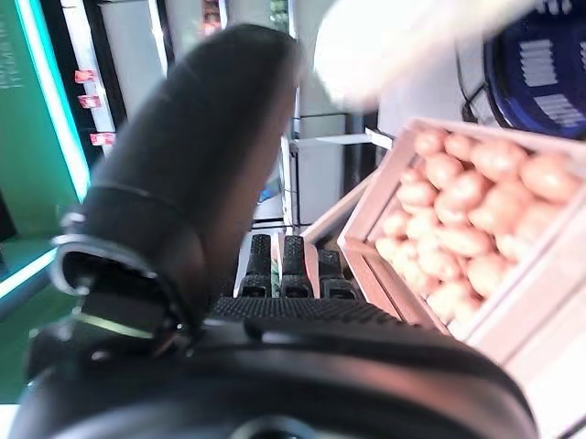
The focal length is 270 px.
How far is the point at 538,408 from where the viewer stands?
34.5cm

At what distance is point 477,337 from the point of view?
349 mm

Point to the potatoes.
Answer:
(474, 232)
